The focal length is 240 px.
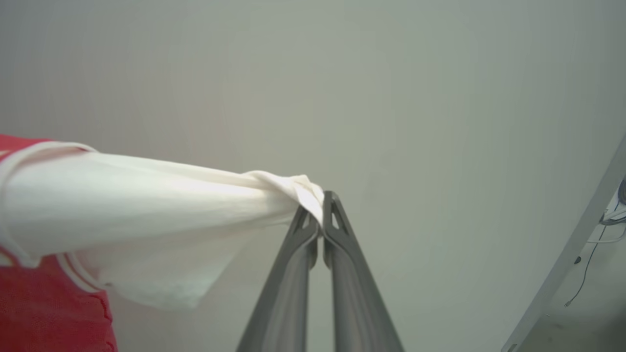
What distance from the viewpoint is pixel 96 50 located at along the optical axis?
20.4 cm

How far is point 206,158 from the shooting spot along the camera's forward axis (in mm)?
237

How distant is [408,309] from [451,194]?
161 millimetres

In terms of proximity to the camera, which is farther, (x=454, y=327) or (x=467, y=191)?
(x=454, y=327)

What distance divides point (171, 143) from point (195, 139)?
0.081ft

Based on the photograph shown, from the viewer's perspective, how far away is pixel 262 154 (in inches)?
9.30

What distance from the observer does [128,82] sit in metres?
0.213

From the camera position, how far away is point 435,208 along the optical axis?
25.7cm

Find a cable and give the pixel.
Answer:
[584,280]

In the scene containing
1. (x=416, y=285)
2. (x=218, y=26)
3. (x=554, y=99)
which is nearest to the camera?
(x=218, y=26)

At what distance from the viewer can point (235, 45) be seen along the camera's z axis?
0.206 m

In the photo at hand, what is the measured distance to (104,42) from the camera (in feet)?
0.663

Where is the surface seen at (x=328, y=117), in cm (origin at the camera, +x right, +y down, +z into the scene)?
(1.5, -5.5, 22.5)

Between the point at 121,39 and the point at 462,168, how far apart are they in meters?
0.344

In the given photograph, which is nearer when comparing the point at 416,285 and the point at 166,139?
the point at 166,139

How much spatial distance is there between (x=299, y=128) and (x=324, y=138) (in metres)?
0.026

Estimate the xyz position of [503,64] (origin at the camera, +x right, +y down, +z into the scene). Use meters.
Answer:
(0.175, -0.102, 0.213)

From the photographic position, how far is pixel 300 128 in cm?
22.8
